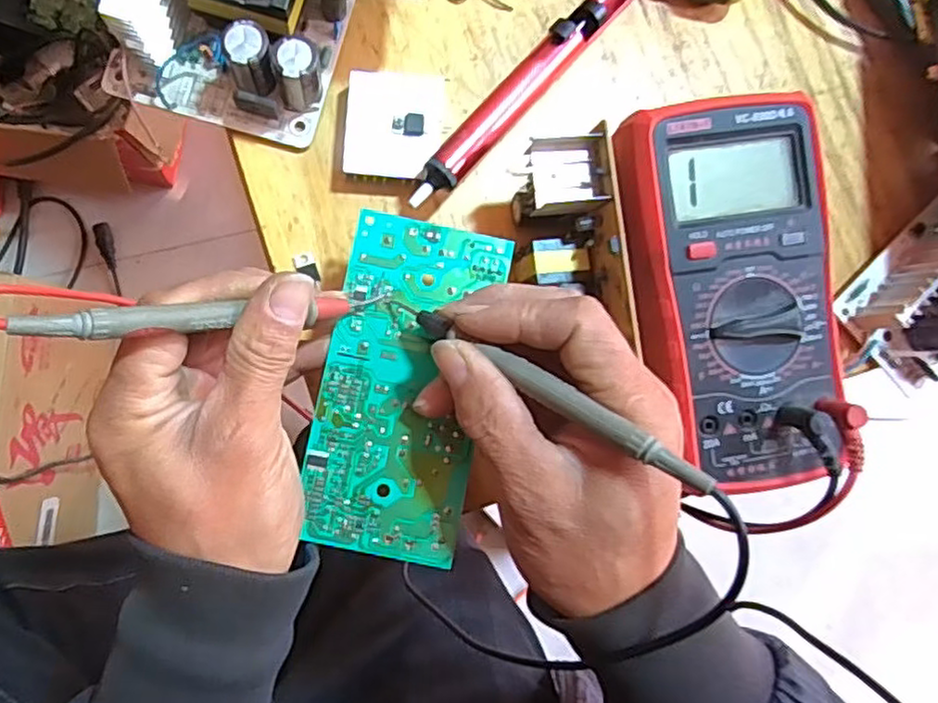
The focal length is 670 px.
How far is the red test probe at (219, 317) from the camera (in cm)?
25.3
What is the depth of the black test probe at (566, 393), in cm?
25.7
